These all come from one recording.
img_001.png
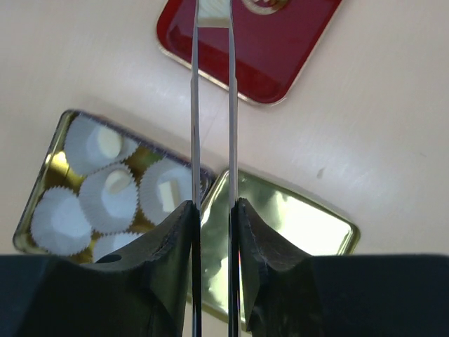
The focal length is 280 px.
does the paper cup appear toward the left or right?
Left

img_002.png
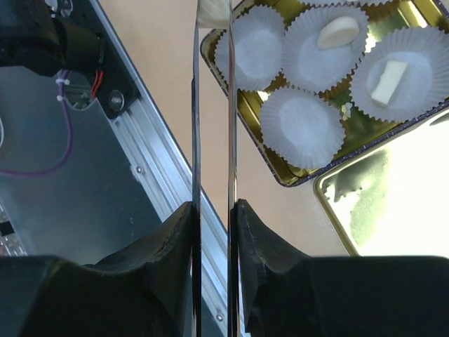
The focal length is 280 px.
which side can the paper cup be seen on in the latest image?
Right

